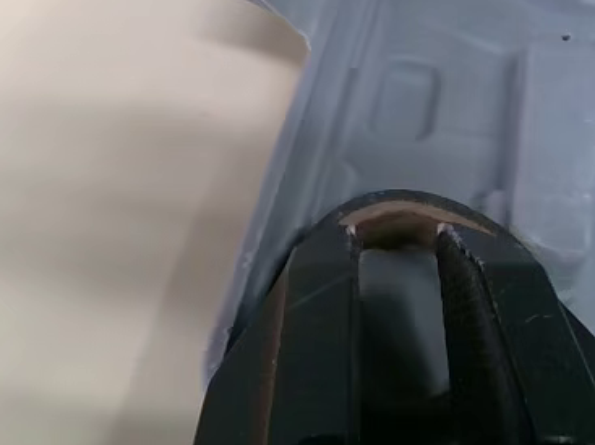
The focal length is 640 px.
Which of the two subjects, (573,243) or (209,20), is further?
(209,20)

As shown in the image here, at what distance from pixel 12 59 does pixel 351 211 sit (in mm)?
98

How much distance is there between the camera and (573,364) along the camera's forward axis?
62 mm

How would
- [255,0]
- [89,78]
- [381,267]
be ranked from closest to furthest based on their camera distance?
[381,267] → [255,0] → [89,78]

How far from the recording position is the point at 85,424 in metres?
0.111

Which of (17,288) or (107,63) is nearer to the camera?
(17,288)

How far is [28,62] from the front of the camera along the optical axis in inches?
6.12

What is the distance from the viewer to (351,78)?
0.443ft

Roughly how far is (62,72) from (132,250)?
54 mm

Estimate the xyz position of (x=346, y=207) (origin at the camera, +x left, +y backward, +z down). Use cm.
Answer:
(-0.9, -11.4, -0.3)

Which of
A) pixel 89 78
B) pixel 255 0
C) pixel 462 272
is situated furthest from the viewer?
pixel 89 78

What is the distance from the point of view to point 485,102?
134 millimetres

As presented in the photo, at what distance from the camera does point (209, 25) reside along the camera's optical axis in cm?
15.8

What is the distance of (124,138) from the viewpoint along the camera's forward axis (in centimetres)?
14.2

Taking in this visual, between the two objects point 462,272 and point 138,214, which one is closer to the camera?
point 462,272

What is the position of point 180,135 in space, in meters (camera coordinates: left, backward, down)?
(0.025, -0.141, -0.019)

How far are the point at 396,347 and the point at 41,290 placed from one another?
6.9 centimetres

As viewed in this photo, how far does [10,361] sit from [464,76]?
0.107 meters

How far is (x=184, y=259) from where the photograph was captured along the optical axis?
0.125m

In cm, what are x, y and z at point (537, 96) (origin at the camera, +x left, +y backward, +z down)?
(-4.9, -12.8, -2.6)

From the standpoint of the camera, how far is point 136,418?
11.1 centimetres
